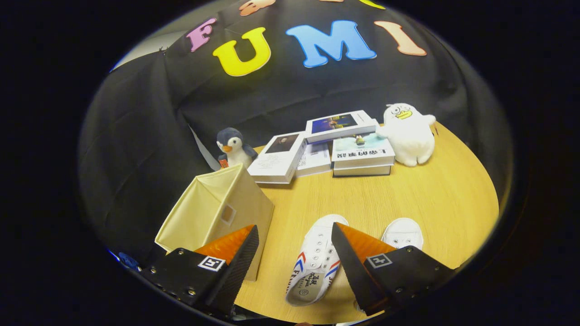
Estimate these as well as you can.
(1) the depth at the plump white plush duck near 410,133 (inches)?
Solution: 11.4
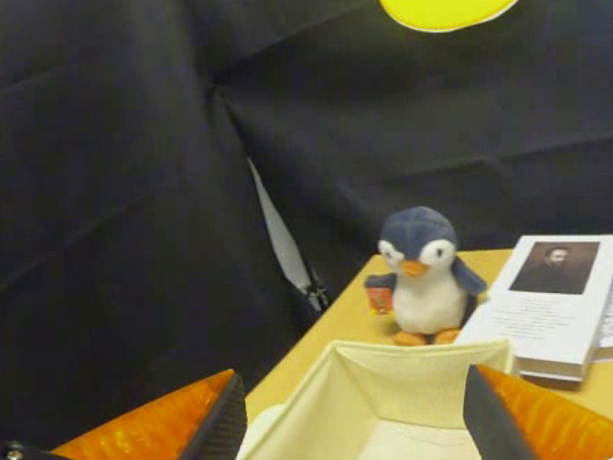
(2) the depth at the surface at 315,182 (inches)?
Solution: 42.1
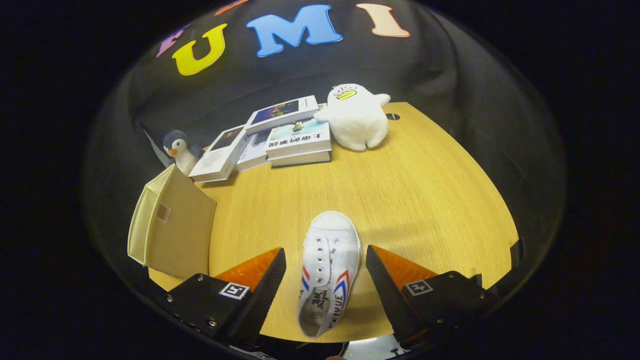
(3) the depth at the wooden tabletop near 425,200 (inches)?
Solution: 11.0
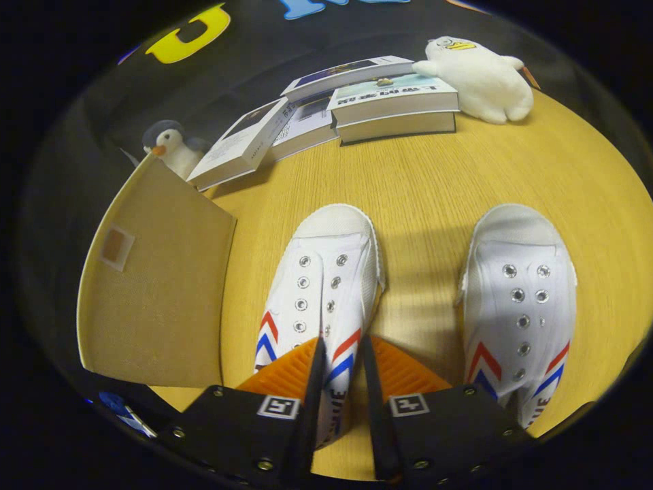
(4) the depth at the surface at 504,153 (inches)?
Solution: 7.0
